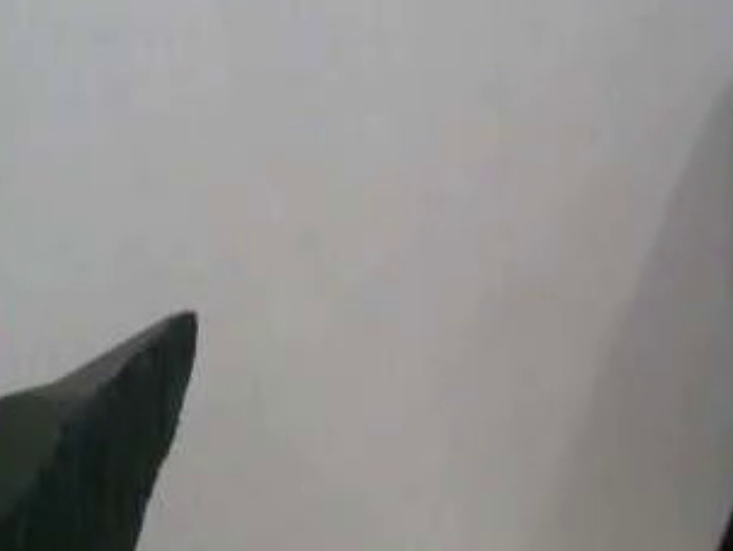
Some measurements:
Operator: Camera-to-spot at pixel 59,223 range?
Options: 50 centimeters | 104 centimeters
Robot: 50 centimeters
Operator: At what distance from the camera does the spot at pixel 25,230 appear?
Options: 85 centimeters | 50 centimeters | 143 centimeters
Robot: 50 centimeters
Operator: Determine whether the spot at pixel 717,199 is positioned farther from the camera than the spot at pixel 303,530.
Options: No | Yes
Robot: No
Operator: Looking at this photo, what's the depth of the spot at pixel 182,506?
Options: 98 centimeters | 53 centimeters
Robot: 53 centimeters
